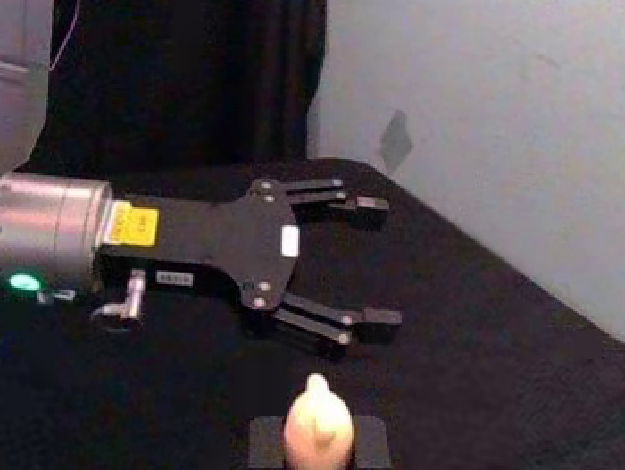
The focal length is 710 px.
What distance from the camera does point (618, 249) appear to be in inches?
21.03

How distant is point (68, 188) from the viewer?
334 mm

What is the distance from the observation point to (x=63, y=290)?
343 mm

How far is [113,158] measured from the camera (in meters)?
0.955

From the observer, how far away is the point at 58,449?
0.387 metres

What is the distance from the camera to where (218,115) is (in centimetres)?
98.5

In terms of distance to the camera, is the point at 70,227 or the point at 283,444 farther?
the point at 70,227

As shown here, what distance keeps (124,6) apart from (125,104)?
0.420 feet

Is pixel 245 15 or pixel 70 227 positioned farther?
pixel 245 15

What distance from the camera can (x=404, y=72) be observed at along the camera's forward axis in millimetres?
770

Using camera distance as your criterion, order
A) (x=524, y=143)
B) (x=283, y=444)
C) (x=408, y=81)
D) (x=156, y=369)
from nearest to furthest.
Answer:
1. (x=283, y=444)
2. (x=156, y=369)
3. (x=524, y=143)
4. (x=408, y=81)

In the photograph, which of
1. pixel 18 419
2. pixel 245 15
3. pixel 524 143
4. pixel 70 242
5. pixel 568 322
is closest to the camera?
pixel 70 242

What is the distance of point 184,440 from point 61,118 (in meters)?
0.627

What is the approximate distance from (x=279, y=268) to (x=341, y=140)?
616mm

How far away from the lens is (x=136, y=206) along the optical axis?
353mm

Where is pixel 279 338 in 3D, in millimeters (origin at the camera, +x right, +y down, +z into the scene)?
(-16, 49, 334)

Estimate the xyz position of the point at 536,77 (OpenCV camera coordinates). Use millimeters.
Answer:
(186, -131, 588)

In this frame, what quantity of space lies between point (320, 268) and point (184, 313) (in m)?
0.137

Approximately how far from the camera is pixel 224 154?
1012mm

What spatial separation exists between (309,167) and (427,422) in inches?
18.52

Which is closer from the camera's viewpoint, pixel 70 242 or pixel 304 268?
pixel 70 242

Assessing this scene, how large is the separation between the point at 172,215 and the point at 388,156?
50.7cm

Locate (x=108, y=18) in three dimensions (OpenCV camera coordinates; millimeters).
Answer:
(-261, -277, 880)
